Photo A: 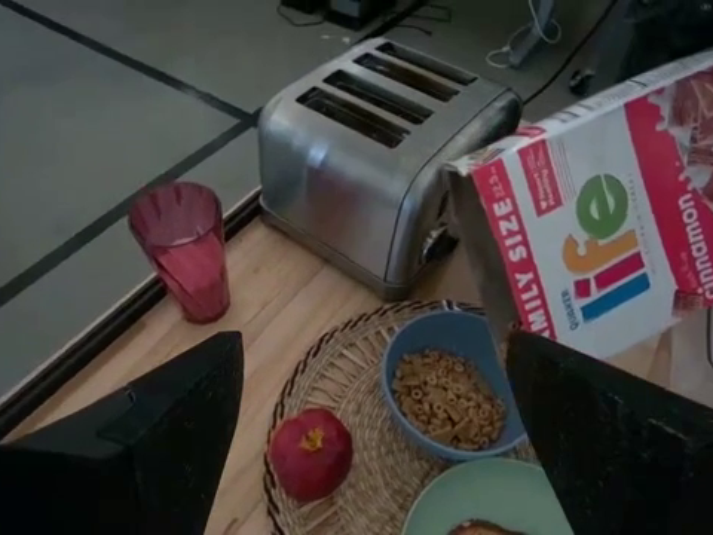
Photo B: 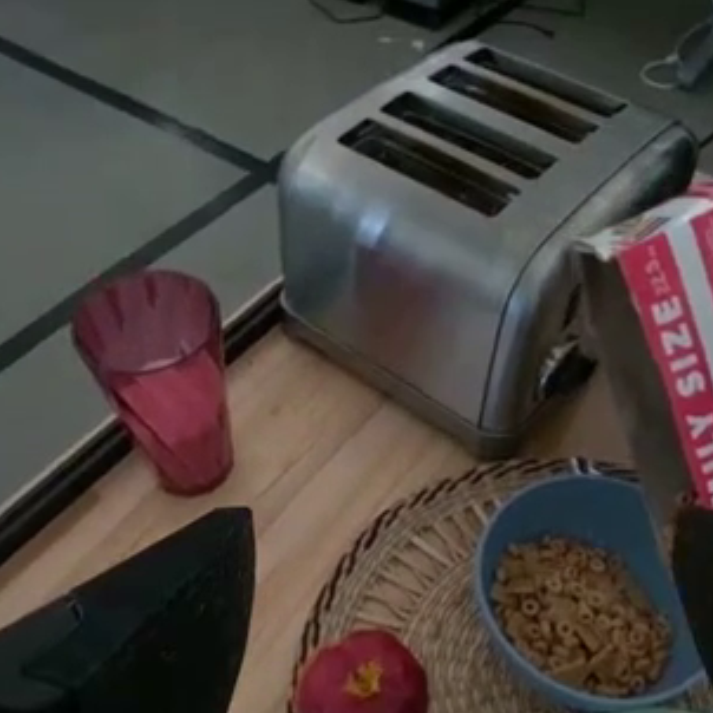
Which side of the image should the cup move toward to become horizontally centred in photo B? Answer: Right.
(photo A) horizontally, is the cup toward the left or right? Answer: Left.
